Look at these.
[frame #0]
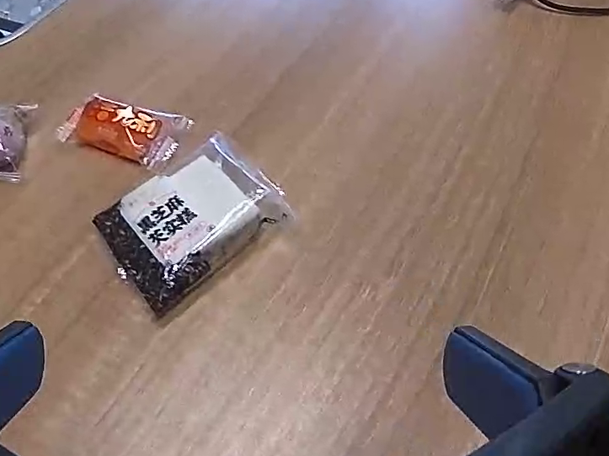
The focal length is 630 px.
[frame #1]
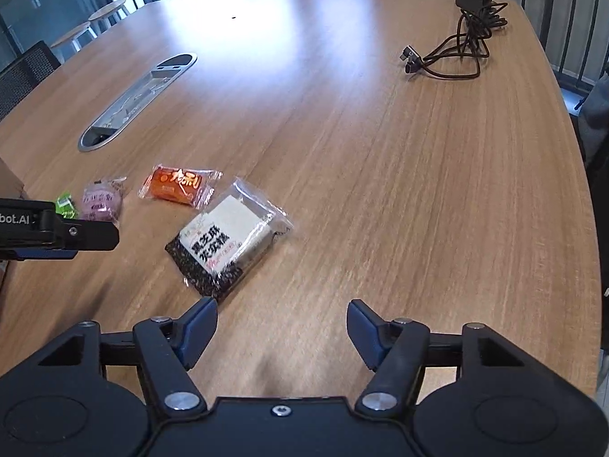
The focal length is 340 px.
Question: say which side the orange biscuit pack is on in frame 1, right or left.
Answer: left

